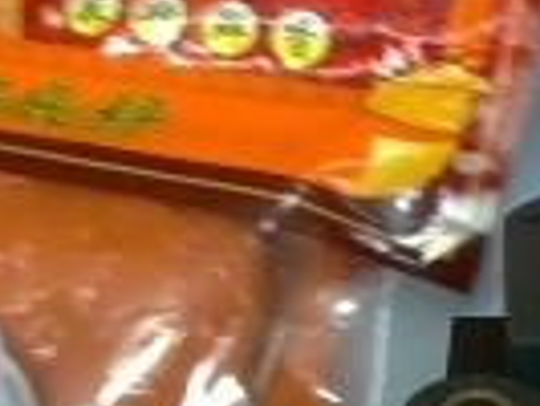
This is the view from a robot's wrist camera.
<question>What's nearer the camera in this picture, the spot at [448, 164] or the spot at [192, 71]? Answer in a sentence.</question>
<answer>The spot at [448, 164] is in front.</answer>
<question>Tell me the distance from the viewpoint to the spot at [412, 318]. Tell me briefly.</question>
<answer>Roughly 12.5 centimetres.</answer>
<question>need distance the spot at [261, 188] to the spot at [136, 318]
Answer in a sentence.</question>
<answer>I get 2.3 centimetres.</answer>
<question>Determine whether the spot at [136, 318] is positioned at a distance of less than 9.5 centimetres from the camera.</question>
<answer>No</answer>
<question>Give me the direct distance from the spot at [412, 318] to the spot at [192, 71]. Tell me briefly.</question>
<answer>Somewhere around 5.0 centimetres.</answer>
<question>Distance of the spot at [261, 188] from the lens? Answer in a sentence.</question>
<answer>It's roughly 12.2 centimetres from the lens.</answer>
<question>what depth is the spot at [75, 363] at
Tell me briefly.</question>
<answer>Roughly 12.0 centimetres.</answer>
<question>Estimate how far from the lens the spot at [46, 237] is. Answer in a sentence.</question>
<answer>That's 12.9 centimetres.</answer>
